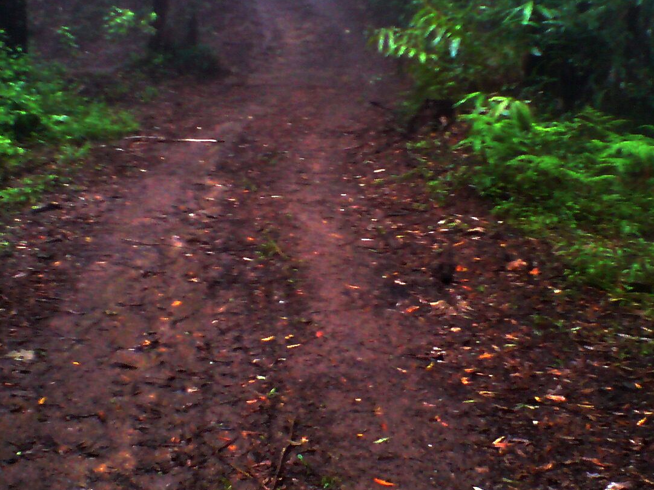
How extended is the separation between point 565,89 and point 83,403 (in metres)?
7.06

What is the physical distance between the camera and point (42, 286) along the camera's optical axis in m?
5.46

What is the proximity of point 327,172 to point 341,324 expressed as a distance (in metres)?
3.50

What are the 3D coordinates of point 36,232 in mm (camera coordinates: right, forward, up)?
(-2274, 6332, 114)

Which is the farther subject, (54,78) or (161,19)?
(161,19)

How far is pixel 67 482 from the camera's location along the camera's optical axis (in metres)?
3.67

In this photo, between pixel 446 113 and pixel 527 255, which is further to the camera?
pixel 446 113

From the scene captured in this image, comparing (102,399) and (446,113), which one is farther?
(446,113)

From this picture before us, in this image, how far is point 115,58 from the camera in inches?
621

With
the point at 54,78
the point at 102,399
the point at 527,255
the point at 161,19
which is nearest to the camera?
the point at 102,399

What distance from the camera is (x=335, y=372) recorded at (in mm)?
4657

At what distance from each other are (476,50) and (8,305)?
20.8 feet

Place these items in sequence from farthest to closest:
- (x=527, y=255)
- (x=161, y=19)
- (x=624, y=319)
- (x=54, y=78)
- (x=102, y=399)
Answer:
(x=161, y=19) → (x=54, y=78) → (x=527, y=255) → (x=624, y=319) → (x=102, y=399)

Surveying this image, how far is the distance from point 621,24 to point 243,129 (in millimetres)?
4976

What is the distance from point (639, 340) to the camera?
16.0ft

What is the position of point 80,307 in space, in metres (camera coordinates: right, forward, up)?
(-1.58, 5.24, -0.39)

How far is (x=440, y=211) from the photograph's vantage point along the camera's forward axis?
714 centimetres

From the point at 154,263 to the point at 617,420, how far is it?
3444 mm

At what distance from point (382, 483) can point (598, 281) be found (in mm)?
2610

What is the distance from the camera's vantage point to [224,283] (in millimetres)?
5740

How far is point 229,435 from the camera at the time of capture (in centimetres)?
409

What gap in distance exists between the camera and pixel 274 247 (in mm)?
6382

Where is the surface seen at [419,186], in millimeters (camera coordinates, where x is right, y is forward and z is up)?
(931, 7805, 592)
